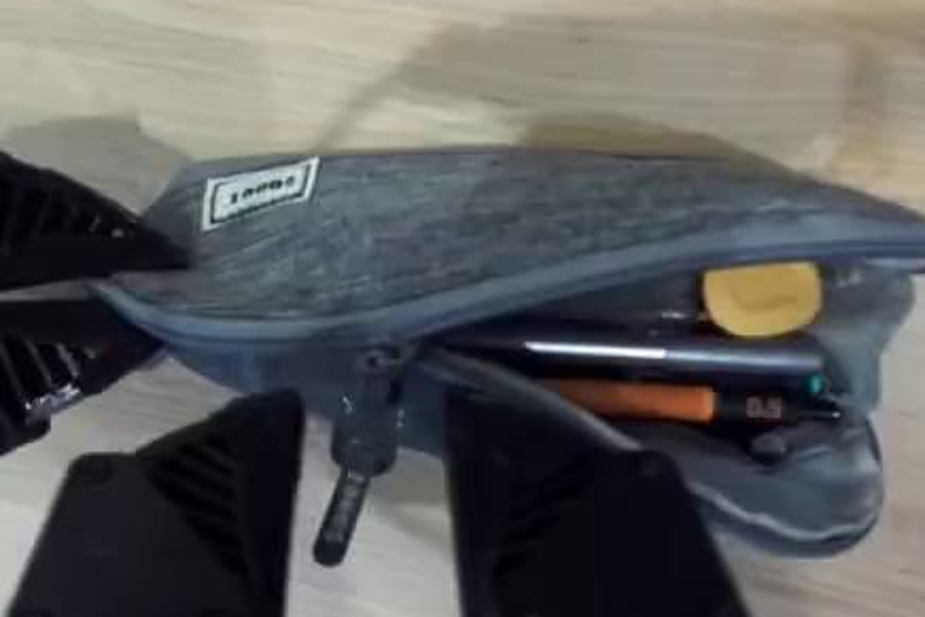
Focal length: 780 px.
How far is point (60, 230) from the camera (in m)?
0.211
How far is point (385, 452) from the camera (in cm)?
21.7
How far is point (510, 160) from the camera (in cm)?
20.9
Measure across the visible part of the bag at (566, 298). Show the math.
Physical span ≈ 22.0 cm
Edge pixels: (171, 185), (879, 388)
Span in pixels = √((879 − 171)² + (388 − 185)²) = 737 px
